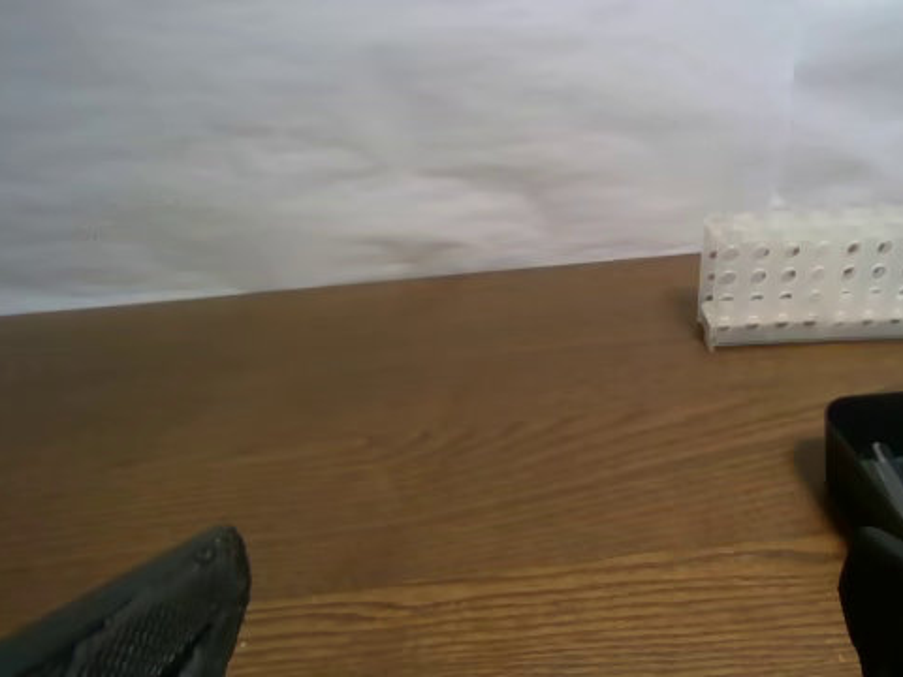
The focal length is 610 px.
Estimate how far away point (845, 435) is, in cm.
34.8
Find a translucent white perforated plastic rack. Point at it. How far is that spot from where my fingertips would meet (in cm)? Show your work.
Where the fingertips would meet: pixel (541, 565), depth ≈ 9.6 cm
Translucent white perforated plastic rack: pixel (813, 275), depth ≈ 46.1 cm
Ahead = object depth − fingertip depth = 46.1 − 9.6 = 36.5 cm
Right of the fingertips ≈ 20.8 cm
Down from the fingertips ≈ -8.5 cm
Distance = √(ahead² + right² + down²) = √(36.5² + 20.8² + (-8.5)²) = 42.9 cm
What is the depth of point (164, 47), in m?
0.516
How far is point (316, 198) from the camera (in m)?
0.589
